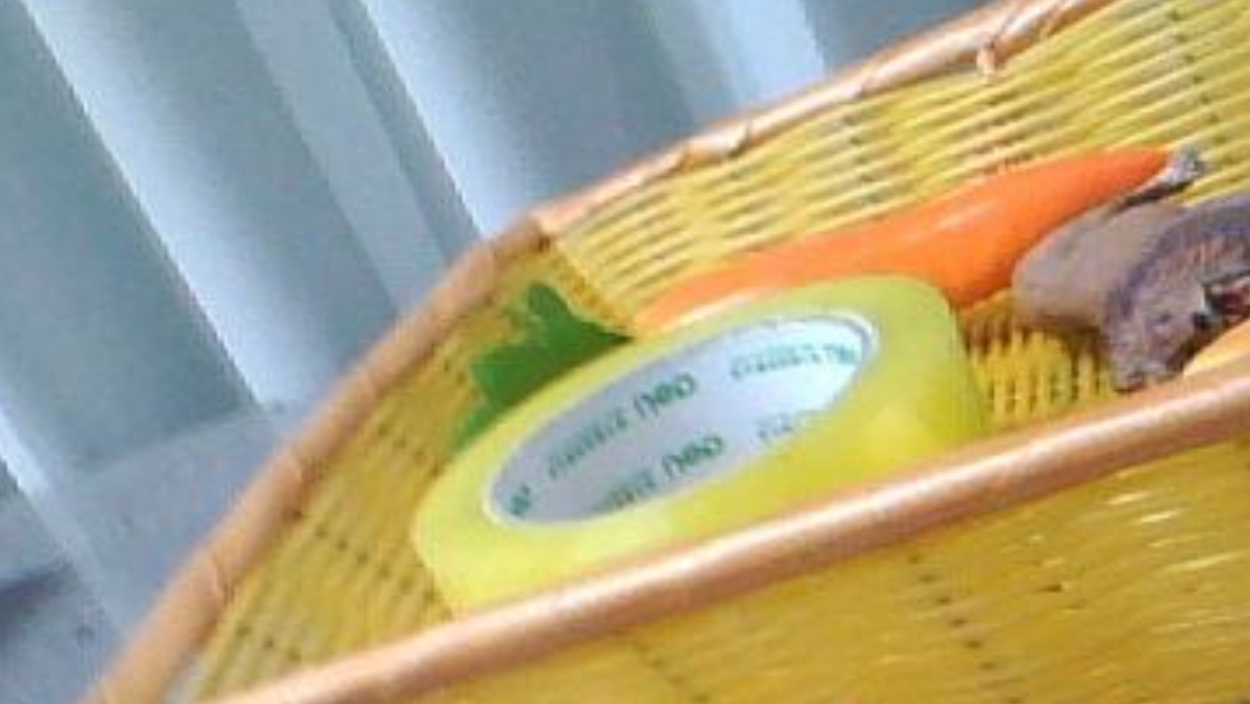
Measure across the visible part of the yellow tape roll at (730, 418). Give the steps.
Real size: about 10.9 cm
Edge pixels: (411, 528), (957, 338)
Size in the image = sqrt((957 - 411)^2 + (528 - 338)^2) = 578 px
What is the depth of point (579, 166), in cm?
69.1
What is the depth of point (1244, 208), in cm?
35.8
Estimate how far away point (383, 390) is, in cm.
42.0
